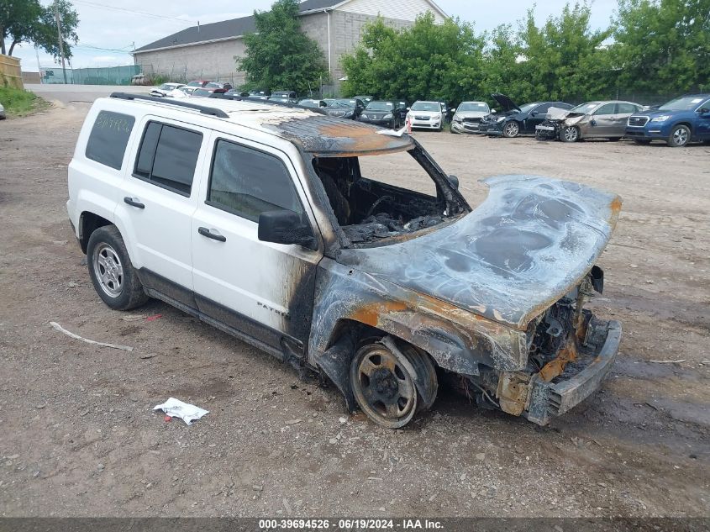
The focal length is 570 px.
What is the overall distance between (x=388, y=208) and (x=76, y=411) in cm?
294

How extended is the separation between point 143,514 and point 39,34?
7936 cm

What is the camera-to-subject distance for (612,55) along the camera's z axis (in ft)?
94.4

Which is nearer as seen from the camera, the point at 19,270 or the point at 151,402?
the point at 151,402

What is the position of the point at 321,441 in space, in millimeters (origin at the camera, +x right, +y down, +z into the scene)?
(-207, 1082, 3504)

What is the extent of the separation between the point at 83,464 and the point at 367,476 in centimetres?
163

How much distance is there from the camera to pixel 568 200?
4332 millimetres

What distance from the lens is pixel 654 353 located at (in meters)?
4.72

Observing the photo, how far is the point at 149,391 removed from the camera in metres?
4.04

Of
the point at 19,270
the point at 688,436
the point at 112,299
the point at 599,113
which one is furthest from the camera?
the point at 599,113

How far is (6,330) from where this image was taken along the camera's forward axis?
192 inches

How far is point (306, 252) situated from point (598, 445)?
217cm

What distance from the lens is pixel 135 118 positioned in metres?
4.82

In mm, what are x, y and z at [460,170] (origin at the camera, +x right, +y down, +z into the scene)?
(2598, -2350, 13953)

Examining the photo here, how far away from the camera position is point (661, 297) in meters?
5.91

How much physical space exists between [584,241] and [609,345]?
74cm

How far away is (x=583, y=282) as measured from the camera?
391 centimetres

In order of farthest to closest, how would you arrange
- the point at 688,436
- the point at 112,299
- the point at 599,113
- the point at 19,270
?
the point at 599,113 > the point at 19,270 > the point at 112,299 > the point at 688,436

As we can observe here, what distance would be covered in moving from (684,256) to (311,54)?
128ft

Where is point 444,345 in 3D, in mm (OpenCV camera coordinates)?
(481, 427, 3043)

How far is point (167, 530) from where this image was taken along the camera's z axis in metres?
2.79

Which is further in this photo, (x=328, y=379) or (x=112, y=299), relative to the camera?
(x=112, y=299)

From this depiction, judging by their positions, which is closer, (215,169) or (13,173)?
(215,169)
